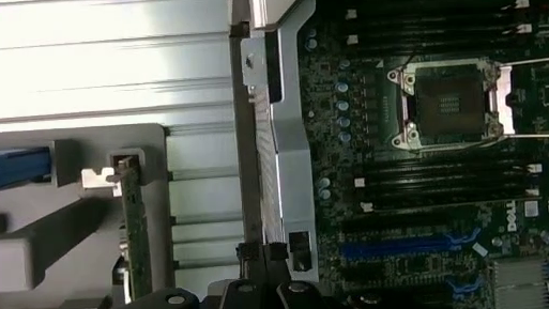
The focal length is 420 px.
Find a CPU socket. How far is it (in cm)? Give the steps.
Pixel: (447, 108)
Endpoints: (399, 108), (495, 101)
Span in the image = sqrt((495 - 399)^2 + (108 - 101)^2) = 96 px
Real span: about 8.2 cm
Depth = focal length * real span / span in the image = 420 * 8.2 / 96 = 35.9 cm
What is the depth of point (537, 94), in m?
0.357
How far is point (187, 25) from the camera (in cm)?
36.8
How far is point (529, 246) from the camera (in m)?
0.359
